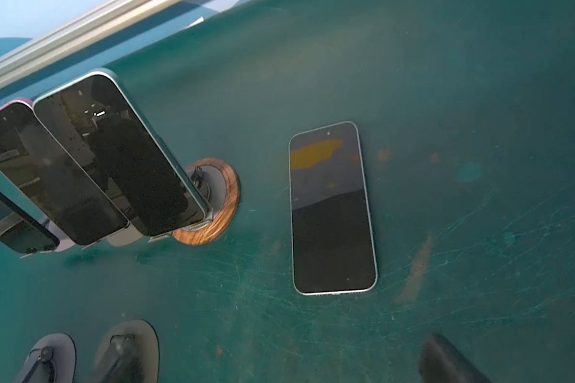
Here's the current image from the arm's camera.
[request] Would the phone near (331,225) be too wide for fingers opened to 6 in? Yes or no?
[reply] No
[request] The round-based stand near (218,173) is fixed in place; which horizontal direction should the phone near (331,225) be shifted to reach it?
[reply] Left
